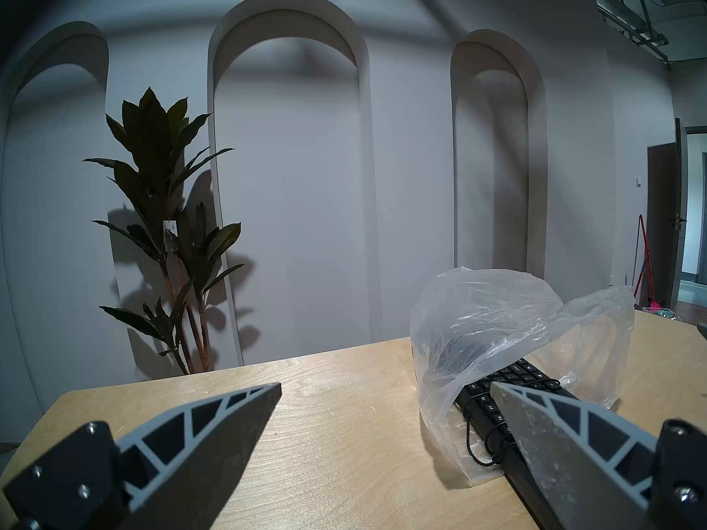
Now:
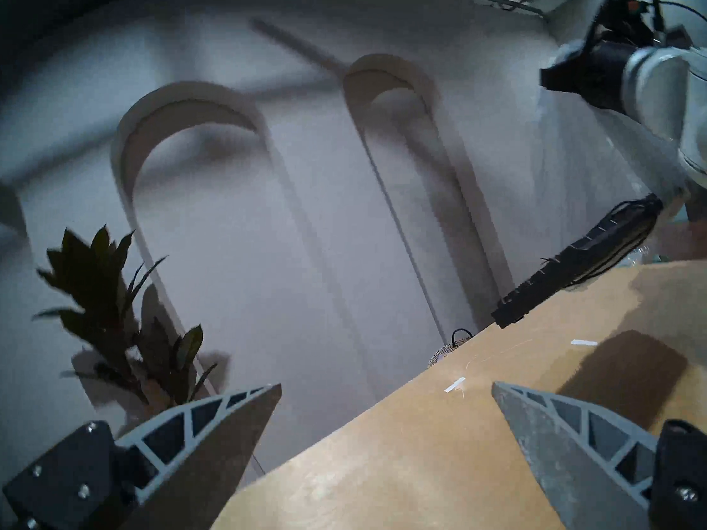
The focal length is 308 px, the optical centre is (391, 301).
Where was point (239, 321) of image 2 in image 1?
[276, 235]
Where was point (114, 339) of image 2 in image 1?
[157, 207]
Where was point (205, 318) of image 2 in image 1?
[245, 216]
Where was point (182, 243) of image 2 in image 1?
[249, 143]
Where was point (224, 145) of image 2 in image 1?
[321, 65]
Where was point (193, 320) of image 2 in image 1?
[234, 217]
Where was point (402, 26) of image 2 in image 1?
[531, 16]
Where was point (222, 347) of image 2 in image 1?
[252, 252]
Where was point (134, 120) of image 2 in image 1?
[245, 12]
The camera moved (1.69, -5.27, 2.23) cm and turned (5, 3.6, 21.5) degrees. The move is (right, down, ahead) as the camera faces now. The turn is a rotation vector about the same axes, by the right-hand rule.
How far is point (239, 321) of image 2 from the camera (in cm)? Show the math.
Match in image 1: (276, 235)
Lens distortion: small
With the camera's turn undone = (276, 235) rotated by (-5, -3.6, -21.5) degrees = (243, 312)
Parallax in y = 312 - 321 = -9 px, too small to triangulate
Estimated depth ≈ 161.4 cm
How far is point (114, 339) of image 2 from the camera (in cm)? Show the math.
Match in image 1: (157, 207)
Lens distortion: too large to triangulate
Estimated depth ≈ 101.2 cm
